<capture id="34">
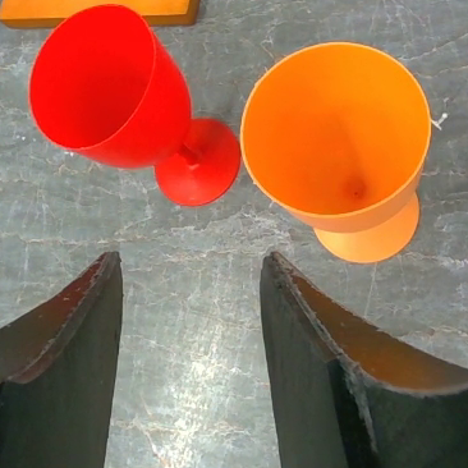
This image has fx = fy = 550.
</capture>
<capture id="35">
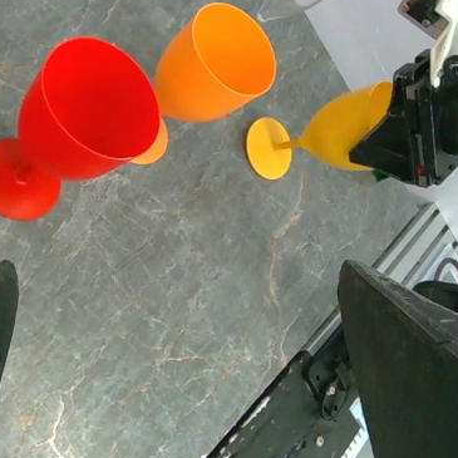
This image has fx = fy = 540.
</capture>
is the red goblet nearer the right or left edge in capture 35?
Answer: left
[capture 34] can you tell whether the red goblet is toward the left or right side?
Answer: left
